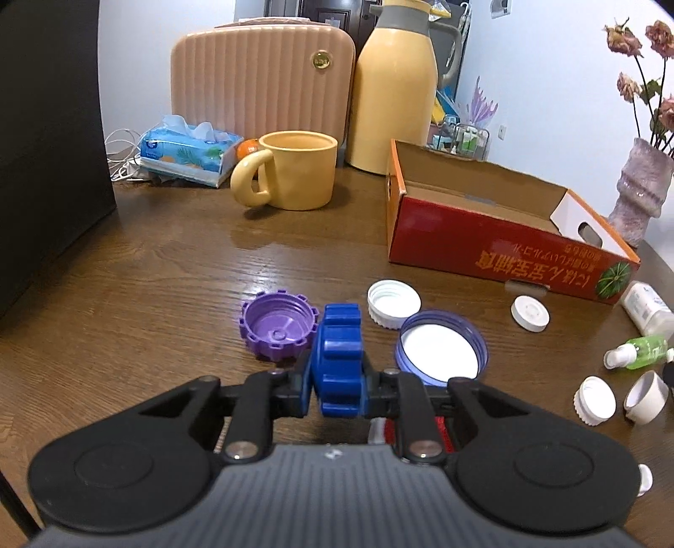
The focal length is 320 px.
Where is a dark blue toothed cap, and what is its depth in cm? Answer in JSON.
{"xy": [338, 358], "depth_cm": 11.7}
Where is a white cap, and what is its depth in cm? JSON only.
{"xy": [393, 304], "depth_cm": 23.8}
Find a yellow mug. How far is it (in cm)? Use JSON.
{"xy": [295, 175], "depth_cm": 34.1}
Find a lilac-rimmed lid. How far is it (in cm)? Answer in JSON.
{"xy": [439, 353], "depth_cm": 21.8}
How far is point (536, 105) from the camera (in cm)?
119.1
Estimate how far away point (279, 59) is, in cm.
38.8
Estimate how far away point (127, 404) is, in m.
0.160
